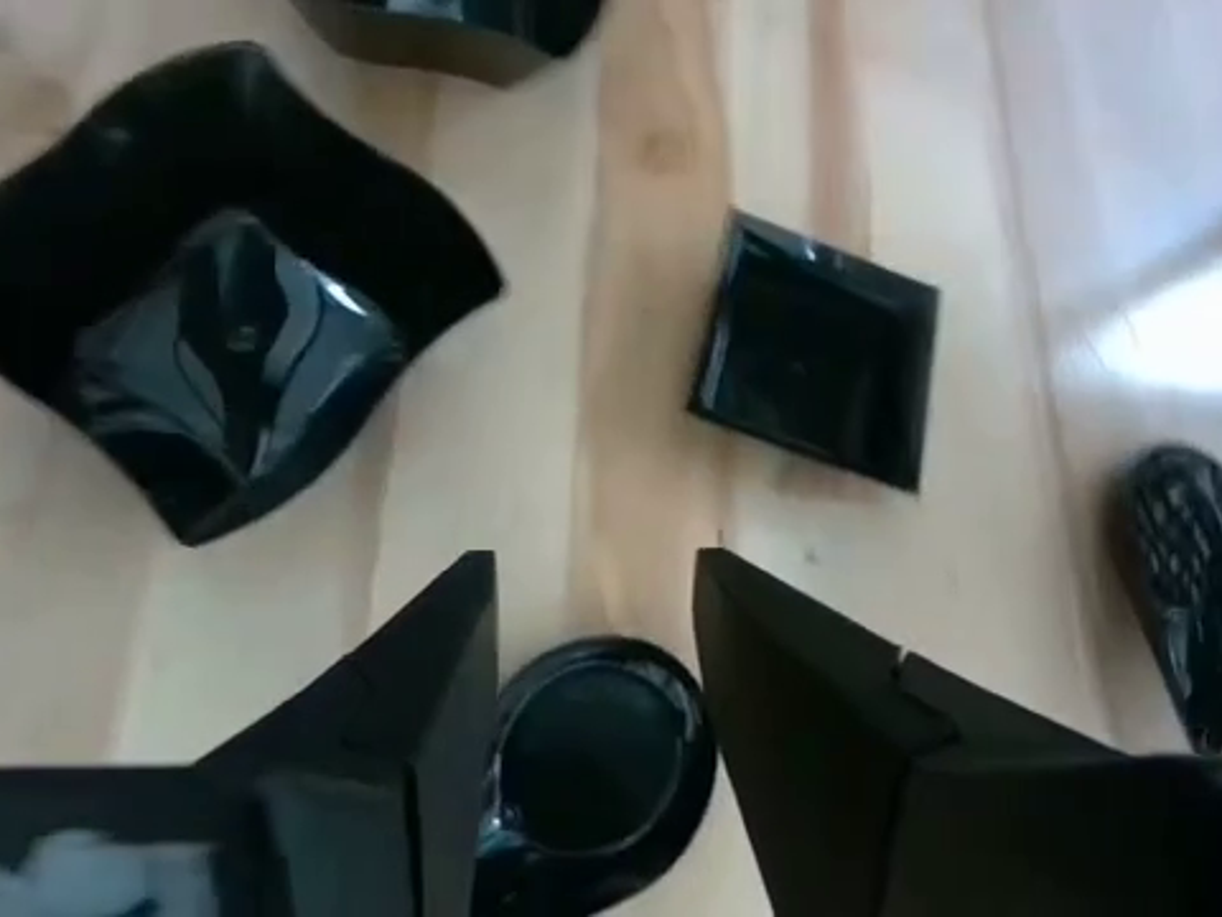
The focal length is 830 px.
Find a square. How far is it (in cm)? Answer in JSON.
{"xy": [821, 345], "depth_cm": 21.3}
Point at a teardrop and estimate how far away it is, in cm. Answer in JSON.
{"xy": [1202, 587], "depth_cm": 21.1}
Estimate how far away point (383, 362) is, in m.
0.189
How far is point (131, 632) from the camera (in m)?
0.169
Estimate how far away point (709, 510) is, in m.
0.205
